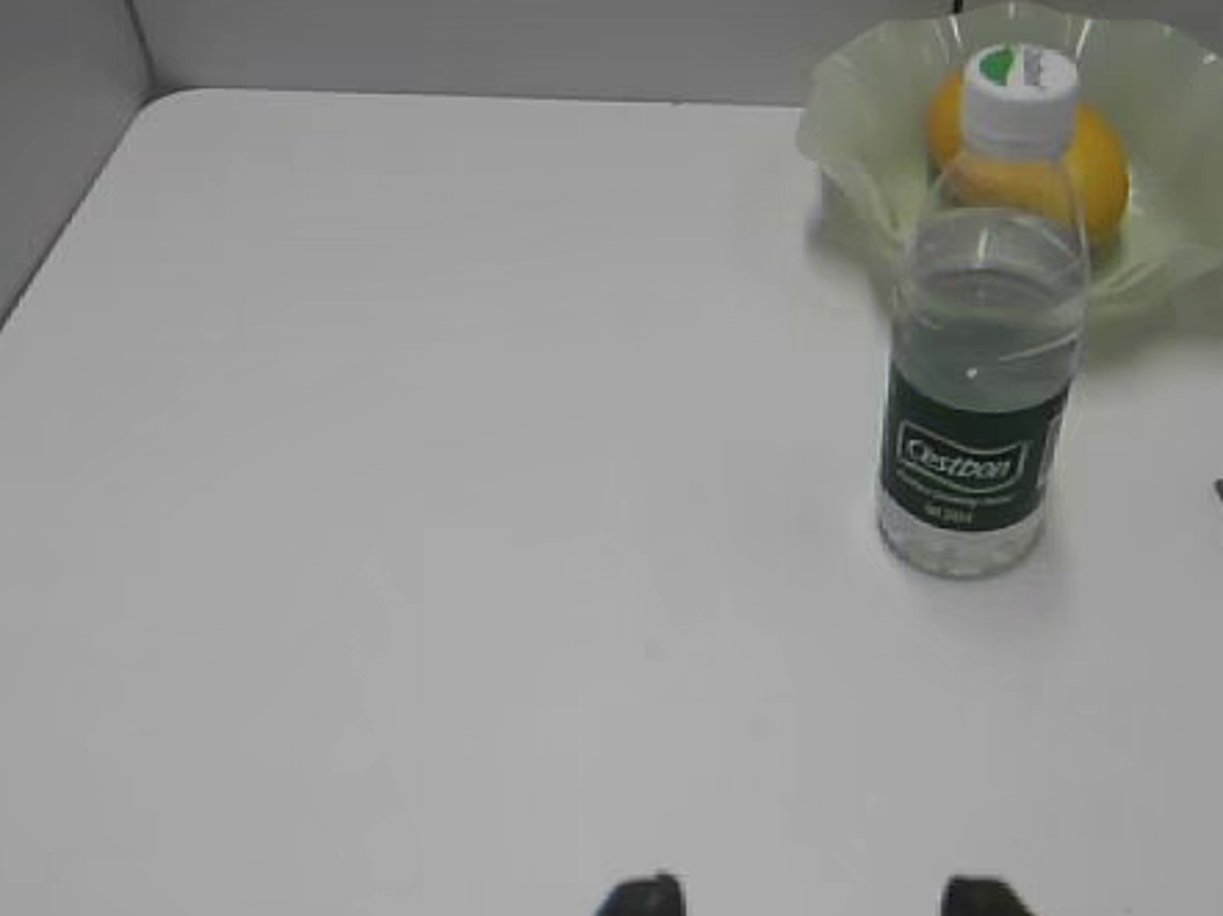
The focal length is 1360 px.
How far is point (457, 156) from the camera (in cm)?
64.9
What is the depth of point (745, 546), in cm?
48.4
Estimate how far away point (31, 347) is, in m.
0.54
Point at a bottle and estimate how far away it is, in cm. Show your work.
Location: (994, 272)
Endpoints: (898, 300), (1082, 321)
Apparent size = √((1082 - 898)² + (321 - 300)²) = 185 px
True size ≈ 5.5 cm
Depth = focal length · true size / apparent size = 1360 · 5.5 / 185 = 40.4 cm
